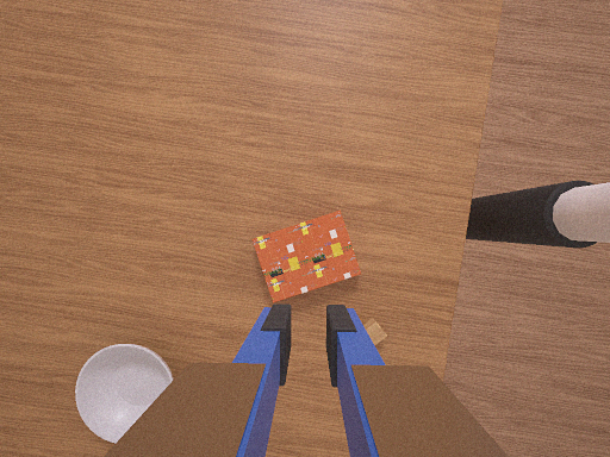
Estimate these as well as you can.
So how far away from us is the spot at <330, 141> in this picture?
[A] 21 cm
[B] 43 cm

B

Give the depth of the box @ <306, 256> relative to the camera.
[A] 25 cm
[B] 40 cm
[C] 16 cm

B

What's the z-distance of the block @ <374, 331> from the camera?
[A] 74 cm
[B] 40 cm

B

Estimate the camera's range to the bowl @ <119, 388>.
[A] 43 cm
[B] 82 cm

A

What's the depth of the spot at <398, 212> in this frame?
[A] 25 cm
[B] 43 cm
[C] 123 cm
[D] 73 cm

B

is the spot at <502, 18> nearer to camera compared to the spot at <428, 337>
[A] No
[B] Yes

A

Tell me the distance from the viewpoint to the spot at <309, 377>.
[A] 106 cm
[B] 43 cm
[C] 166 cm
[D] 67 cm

B

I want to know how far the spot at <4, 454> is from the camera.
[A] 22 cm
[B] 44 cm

B

